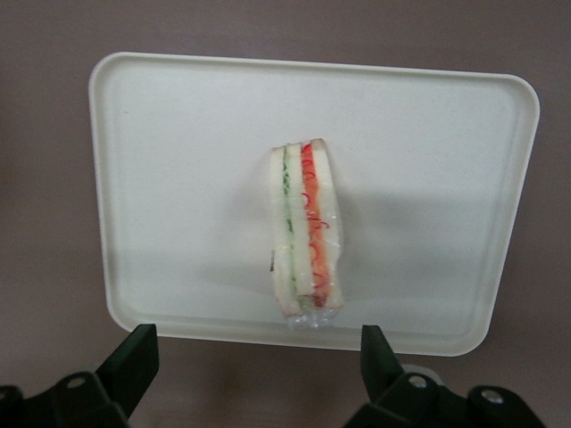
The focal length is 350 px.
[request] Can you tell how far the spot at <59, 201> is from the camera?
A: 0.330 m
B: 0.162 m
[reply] A
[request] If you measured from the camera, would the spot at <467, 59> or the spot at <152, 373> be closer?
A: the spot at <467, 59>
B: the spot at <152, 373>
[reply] B
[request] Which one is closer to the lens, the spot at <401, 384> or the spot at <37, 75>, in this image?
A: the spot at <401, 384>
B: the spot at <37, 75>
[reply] A
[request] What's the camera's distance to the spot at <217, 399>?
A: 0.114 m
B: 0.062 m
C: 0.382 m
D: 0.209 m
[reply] C
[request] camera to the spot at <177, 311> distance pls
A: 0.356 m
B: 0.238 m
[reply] A
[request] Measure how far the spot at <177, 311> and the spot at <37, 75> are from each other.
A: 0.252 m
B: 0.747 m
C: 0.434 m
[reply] A
